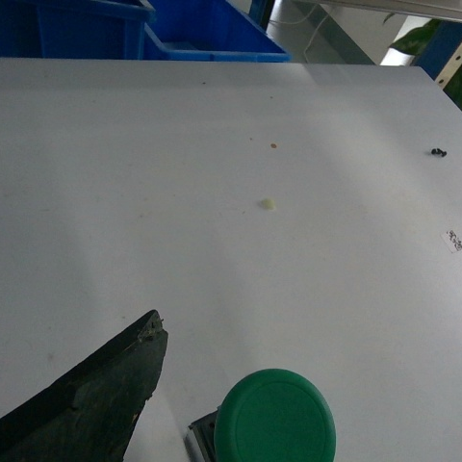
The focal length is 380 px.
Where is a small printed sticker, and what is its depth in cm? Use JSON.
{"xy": [452, 241], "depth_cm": 33.9}
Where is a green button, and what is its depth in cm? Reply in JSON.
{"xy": [273, 418], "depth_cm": 11.1}
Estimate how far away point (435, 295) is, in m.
0.293
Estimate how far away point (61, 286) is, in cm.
19.6
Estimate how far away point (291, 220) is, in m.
0.281
